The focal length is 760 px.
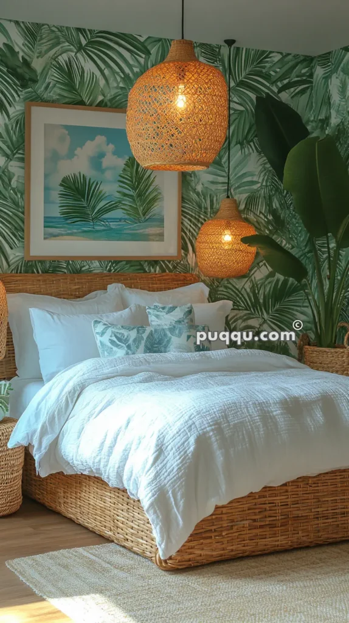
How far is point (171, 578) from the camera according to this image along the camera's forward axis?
2.92 metres

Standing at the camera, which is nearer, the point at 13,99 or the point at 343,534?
the point at 343,534

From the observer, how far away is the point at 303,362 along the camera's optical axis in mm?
5406

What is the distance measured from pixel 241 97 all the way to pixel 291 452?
10.4 ft

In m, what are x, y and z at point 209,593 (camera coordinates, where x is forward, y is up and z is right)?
(2.78, -1.03, 0.13)

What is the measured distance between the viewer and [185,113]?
3.33 m

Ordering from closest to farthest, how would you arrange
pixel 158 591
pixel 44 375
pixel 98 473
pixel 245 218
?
1. pixel 158 591
2. pixel 98 473
3. pixel 44 375
4. pixel 245 218

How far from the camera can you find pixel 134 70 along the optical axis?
16.7ft

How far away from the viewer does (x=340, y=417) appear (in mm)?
3324

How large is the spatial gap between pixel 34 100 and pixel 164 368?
6.68 ft

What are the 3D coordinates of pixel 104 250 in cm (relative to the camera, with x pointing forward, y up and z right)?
(504, 40, -46)

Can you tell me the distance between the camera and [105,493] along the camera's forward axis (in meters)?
3.42

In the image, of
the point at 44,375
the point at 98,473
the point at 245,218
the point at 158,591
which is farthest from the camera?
the point at 245,218

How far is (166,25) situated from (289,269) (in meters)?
1.76

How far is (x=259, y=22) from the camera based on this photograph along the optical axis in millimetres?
4805

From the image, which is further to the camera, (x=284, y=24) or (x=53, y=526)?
(x=284, y=24)

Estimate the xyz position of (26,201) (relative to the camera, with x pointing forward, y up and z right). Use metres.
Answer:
(4.77, 0.69, -0.92)

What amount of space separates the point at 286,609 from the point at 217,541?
482mm

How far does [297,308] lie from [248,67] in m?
1.81

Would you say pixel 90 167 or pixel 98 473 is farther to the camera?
pixel 90 167

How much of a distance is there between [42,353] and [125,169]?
4.88 ft

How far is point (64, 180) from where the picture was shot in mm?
4891

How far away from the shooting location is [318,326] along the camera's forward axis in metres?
5.86
